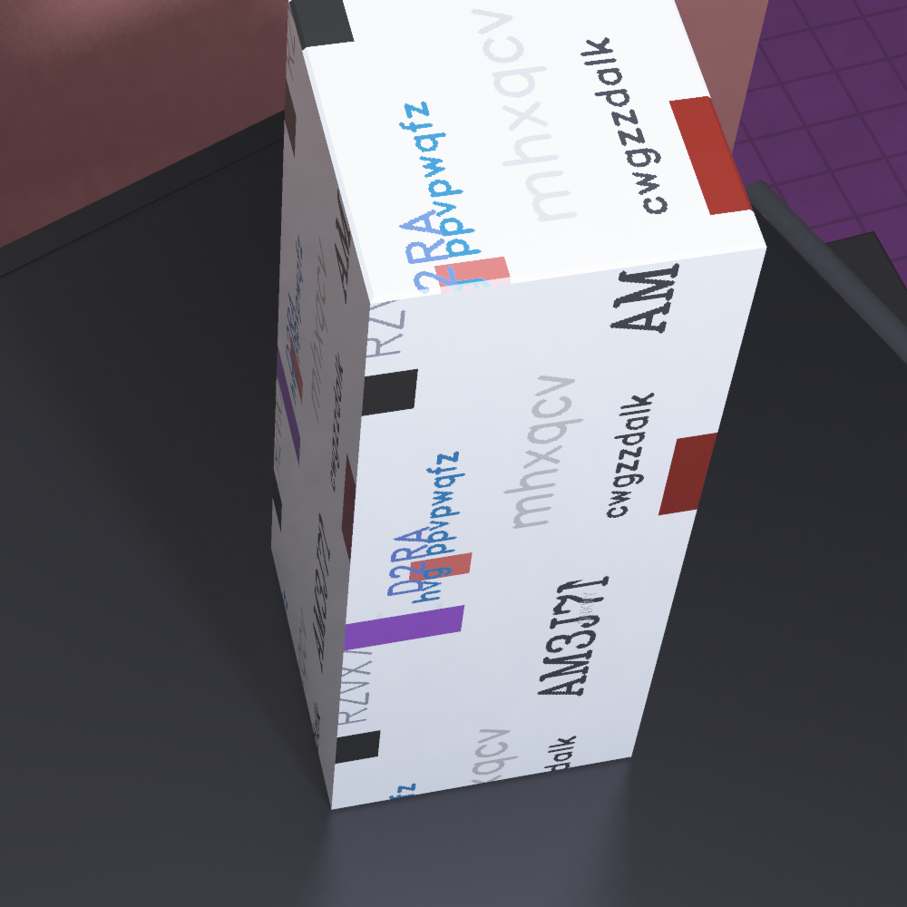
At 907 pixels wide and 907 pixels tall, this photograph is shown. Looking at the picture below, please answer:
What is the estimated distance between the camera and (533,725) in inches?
23.98

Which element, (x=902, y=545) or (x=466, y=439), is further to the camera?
(x=902, y=545)

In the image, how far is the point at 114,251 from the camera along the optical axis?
0.71 meters

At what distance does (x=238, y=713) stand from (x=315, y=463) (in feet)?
0.31

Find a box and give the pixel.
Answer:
[494,375]

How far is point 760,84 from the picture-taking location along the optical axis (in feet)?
7.63

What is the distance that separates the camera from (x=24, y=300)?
0.70 meters

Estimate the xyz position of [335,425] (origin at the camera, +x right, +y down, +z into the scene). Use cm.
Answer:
(-2.3, -0.5, 52.6)

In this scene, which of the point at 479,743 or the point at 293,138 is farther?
the point at 479,743

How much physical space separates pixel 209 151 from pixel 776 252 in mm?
153

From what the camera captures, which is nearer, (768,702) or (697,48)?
(768,702)

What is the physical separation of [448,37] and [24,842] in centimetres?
22.0

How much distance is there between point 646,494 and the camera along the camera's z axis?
1.765 ft

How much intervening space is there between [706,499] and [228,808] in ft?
0.48

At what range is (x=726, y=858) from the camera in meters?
0.62

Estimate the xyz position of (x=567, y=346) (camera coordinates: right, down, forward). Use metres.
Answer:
(0.020, -0.019, 0.489)

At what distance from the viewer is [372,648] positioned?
1.848 ft

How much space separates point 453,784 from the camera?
2.047 ft
